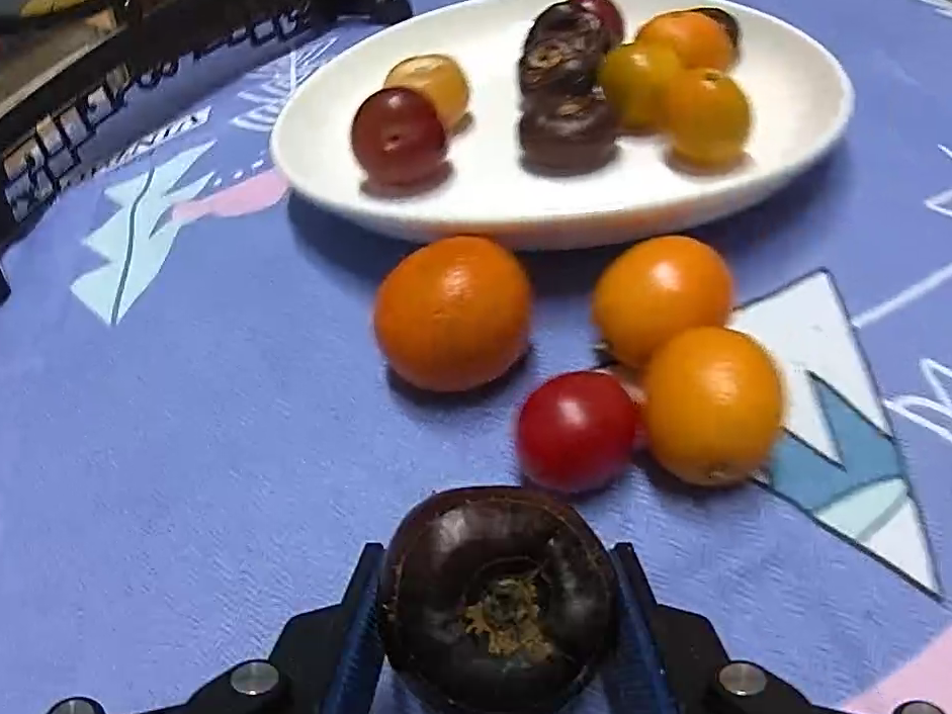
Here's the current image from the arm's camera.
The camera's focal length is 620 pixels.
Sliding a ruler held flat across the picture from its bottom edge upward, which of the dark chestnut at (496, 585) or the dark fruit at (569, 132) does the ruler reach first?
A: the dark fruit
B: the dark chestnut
B: the dark chestnut
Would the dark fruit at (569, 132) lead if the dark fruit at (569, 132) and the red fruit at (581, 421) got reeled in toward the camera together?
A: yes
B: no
B: no
